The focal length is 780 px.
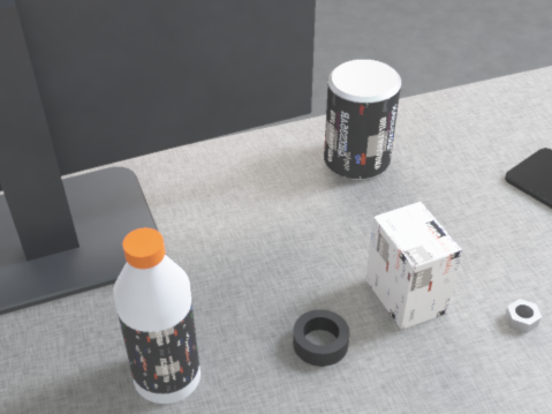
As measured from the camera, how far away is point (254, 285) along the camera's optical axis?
0.758 meters

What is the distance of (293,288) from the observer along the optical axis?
755mm

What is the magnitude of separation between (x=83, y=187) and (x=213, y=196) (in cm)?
14.5

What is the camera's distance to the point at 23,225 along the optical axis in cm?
73.7

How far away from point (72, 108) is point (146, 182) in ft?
0.590

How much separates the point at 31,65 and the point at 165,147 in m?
0.177

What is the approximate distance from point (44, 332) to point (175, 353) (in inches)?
6.67

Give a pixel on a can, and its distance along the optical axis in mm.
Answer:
[361,119], 810 mm

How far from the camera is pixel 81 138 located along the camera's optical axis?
2.400ft

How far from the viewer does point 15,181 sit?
70.2 cm

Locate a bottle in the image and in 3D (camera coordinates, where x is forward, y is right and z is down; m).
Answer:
(157, 320), at (0.581, -0.090, 0.086)

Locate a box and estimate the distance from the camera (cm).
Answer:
(411, 264), 66.2 cm

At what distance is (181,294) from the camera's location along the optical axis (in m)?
0.588

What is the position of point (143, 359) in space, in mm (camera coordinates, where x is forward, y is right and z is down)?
(616, -107, 123)

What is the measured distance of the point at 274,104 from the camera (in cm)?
79.4

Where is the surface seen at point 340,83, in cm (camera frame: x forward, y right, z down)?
(81.3, 6.5, -12.5)

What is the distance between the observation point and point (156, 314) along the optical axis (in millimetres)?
578
